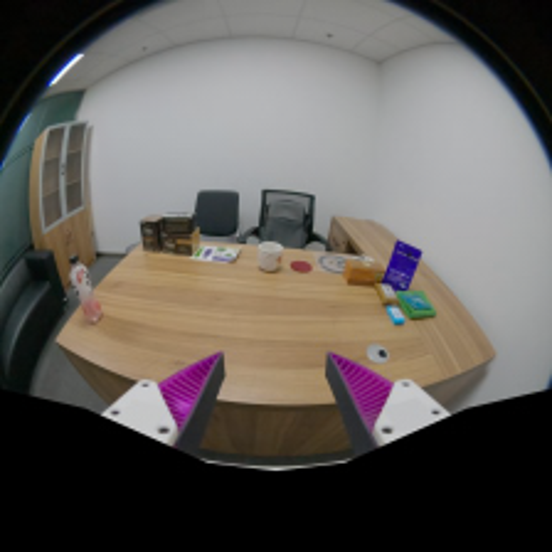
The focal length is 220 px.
<question>Does this frame include the blue box? Reply YES or NO.</question>
<answer>YES</answer>
<question>Please identify which of point x=415, y=230 and the small white cup is nearest the camera. If something is missing from the image, reply "None".</question>
<answer>small white cup</answer>
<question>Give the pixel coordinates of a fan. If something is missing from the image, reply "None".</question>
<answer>None</answer>
<question>How distant is the long wooden table at x=235, y=321 from point x=380, y=331 (centimeters)? Number only. If something is missing from the image, reply "None".</question>
<answer>43.0</answer>
